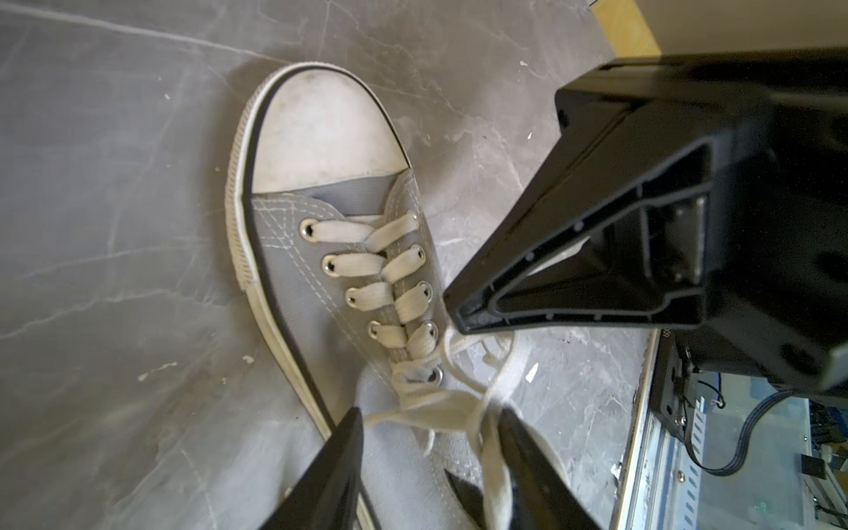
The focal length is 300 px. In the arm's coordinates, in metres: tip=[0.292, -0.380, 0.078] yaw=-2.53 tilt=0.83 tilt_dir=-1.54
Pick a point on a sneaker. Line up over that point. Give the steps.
Sneaker: pixel (331, 241)
Going straight down, the gripper lands at: (375, 395)
Offset right in the image ≈ -0.026 m
Offset up in the image ≈ 0.060 m
Image right, in the arm's axes = (cos(yaw), sin(yaw)) = (cos(-2.53), sin(-2.53)) = (-0.819, -0.574)
Image up, in the arm's axes = (-sin(yaw), cos(yaw)) = (0.574, -0.819)
Move = offset right × image right + offset up × image up = -0.026 × (-0.819, -0.574) + 0.060 × (0.574, -0.819) = (0.056, -0.034) m
Goal = tip + move = (0.292, -0.380) + (0.056, -0.034) = (0.348, -0.414) m
Length of the move = √(0.056² + (-0.034)²) = 0.066 m
Lined up to begin with (within 0.02 m)? 0.066 ≥ 0.02, so no
